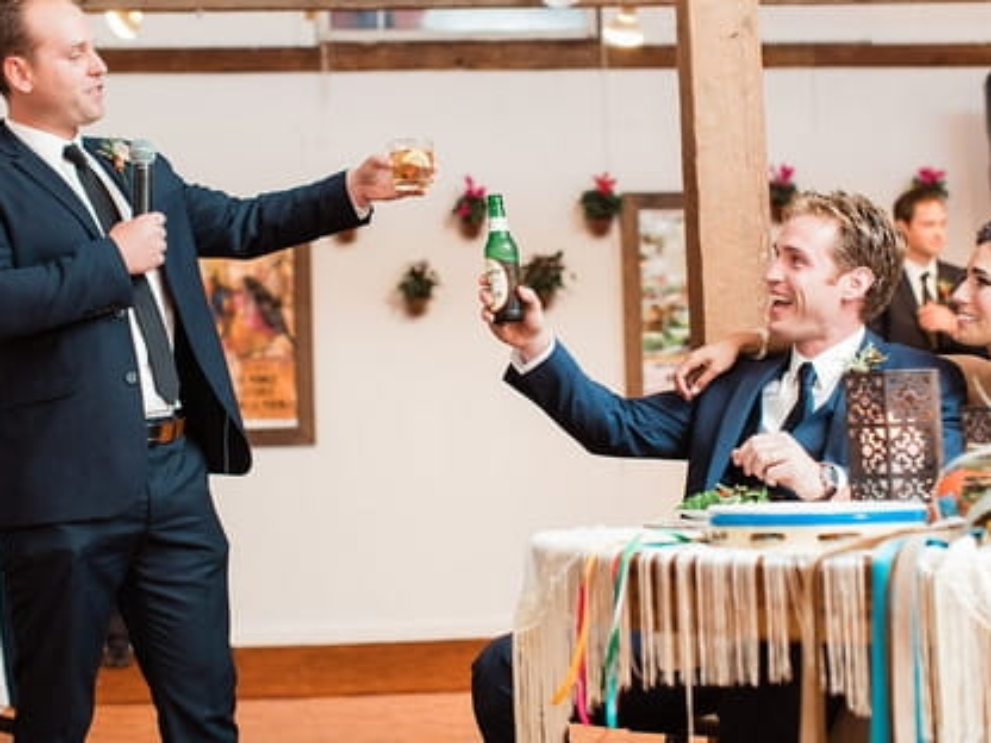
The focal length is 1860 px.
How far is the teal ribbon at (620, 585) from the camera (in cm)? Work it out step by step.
Endpoints: (673, 532), (602, 724)
Physical size ≈ 23.1 cm
Apparent size = √((673 - 602)² + (724 - 532)²) = 205 px
Distance = focal length × physical size / apparent size = 1860 × 23.1 / 205 = 209.6 cm
